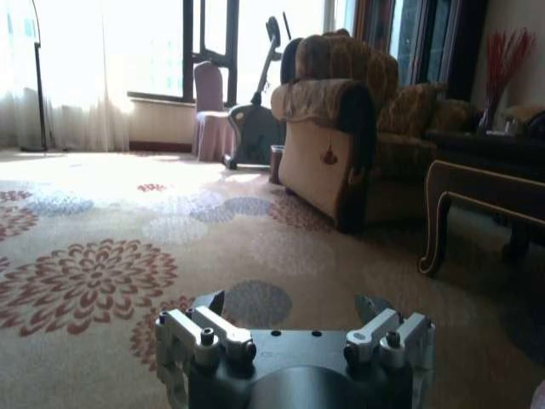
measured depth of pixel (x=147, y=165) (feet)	9.0
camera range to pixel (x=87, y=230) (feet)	4.5
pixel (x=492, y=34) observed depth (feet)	9.2
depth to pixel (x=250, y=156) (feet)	10.5
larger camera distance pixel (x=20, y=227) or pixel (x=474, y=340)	pixel (x=20, y=227)
